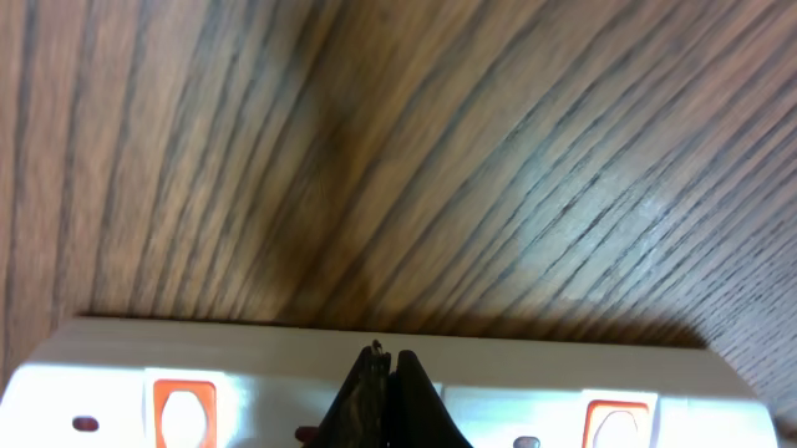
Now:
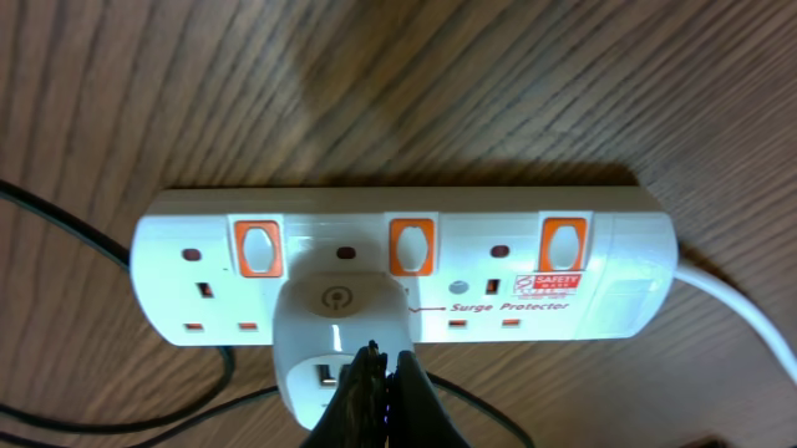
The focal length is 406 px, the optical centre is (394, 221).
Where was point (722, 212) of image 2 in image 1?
out of view
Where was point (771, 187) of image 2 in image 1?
out of view
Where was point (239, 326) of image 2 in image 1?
out of view
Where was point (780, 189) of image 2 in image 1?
out of view
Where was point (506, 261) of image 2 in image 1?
out of view
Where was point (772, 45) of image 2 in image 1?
out of view
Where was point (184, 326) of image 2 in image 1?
out of view
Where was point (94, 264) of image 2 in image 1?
out of view
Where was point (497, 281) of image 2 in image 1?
out of view
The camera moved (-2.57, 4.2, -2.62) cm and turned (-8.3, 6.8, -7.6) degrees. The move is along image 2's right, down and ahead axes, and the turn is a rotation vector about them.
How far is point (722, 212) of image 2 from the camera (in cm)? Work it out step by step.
Match in image 1: out of view, so can't triangulate
Estimated depth ~ 16.7 cm
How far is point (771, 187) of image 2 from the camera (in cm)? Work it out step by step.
Match in image 1: out of view, so can't triangulate
Estimated depth ~ 16.0 cm
